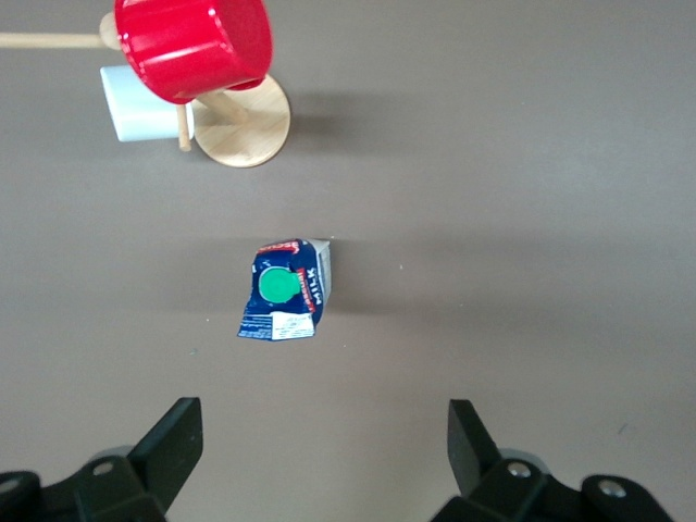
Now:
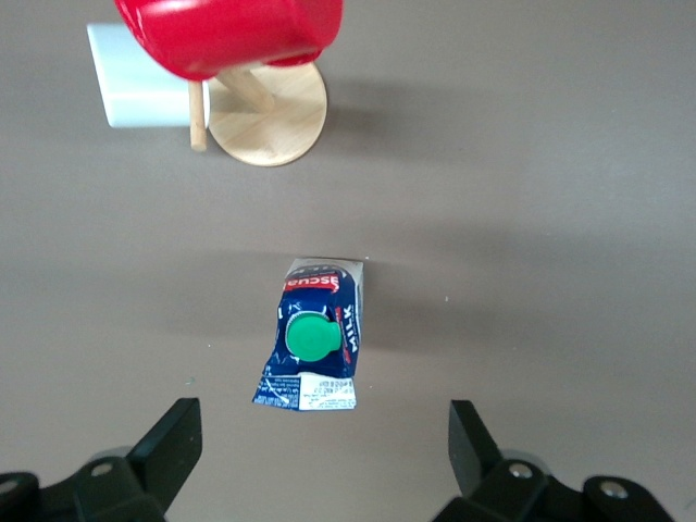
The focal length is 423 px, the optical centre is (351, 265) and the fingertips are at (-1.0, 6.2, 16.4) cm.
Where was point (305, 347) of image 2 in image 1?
[273, 292]
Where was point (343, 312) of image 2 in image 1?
[306, 273]
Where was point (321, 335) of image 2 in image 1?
[285, 283]
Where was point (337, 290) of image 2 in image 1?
[298, 252]
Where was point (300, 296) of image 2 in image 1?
[269, 256]
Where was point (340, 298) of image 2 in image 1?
[304, 261]
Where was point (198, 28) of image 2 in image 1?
[178, 70]
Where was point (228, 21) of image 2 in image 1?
[196, 67]
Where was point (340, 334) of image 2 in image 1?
[300, 282]
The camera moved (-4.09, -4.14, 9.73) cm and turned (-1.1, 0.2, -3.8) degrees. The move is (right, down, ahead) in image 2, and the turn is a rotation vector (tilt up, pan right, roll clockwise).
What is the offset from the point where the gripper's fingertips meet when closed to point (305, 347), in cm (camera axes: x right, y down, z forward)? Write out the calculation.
Same point in image 1: (273, 292)
Lens distortion: small
With the camera's turn undone = (273, 292) rotated by (1.1, -0.2, 3.8) degrees = (270, 279)
Parallax in y = 279 - 347 = -68 px
Pixels from centre = 279 - 265 = 14 px
Depth = (focal length * move down - pixels from centre * move ahead) / parallax = (423 * (-4.14) - 14 * 9.73) / (-68) = (-1751.22 - 136.22) / (-68) = -1887.44 / (-68) = 27.8 cm
Right of the camera = (x - centre x) * depth / focal length = (305 - 351) * 27.8 / 423 = -3.0 cm
Down from the camera = (y - centre y) * depth / focal length = (347 - 265) * 27.8 / 423 = 5.4 cm
Offset = (right, down, depth) - fingertips = (-3.0, 5.4, 27.8) - (-1.0, 6.2, 16.4) = (-2.0, -0.8, 11.4) cm
Between the fingers? no
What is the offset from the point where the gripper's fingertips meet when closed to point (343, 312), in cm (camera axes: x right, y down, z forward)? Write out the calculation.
Same point in image 1: (306, 273)
Lens distortion: small
With the camera's turn undone = (306, 273) rotated by (1.1, -0.2, 3.8) degrees = (304, 262)
Parallax in y = 262 - 312 = -50 px
Pixels from centre = 262 - 265 = -3 px
Depth = (focal length * move down - pixels from centre * move ahead) / parallax = (423 * (-4.14) - (-3) * 9.73) / (-50) = (-1751.22 - (-29.19)) / (-50) = -1722.03 / (-50) = 34.4 cm
Right of the camera = (x - centre x) * depth / focal length = (343 - 351) * 34.4 / 423 = -0.7 cm
Down from the camera = (y - centre y) * depth / focal length = (312 - 265) * 34.4 / 423 = 3.8 cm
Offset = (right, down, depth) - fingertips = (-0.7, 3.8, 34.4) - (-1.0, 6.2, 16.4) = (0.3, -2.4, 18.0) cm
Between the fingers? no
